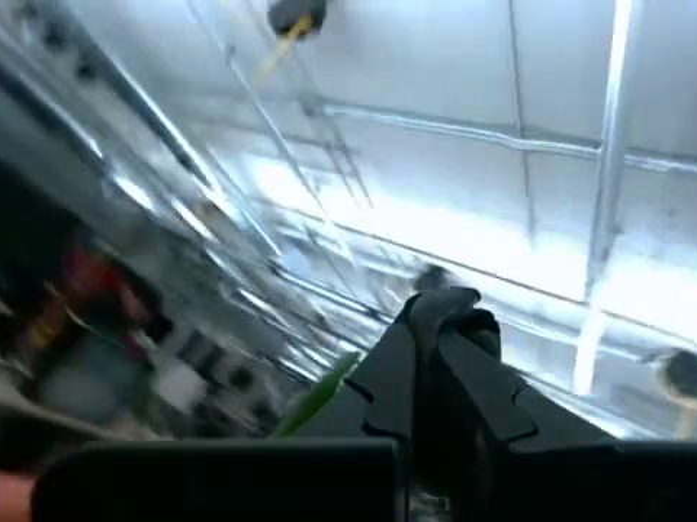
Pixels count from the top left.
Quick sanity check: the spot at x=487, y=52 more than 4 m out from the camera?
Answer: no
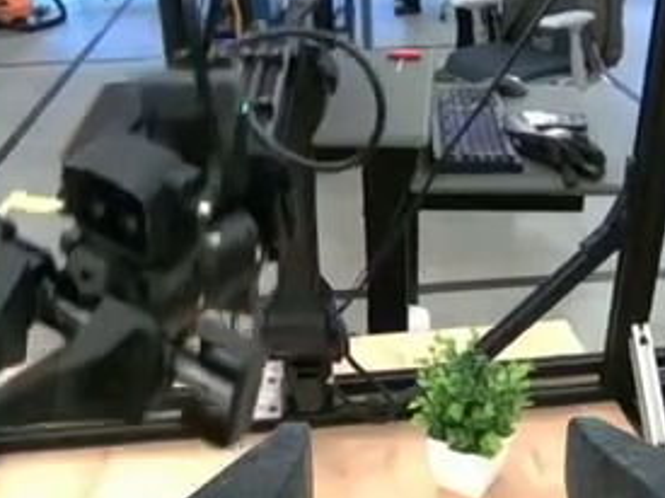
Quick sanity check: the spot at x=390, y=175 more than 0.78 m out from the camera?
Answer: yes
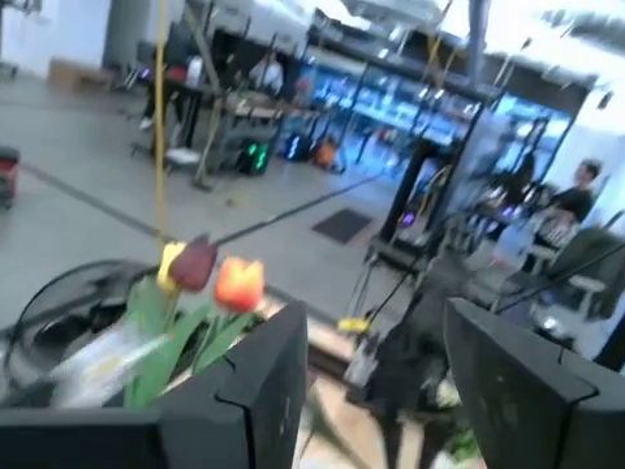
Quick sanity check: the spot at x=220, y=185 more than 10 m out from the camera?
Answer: no
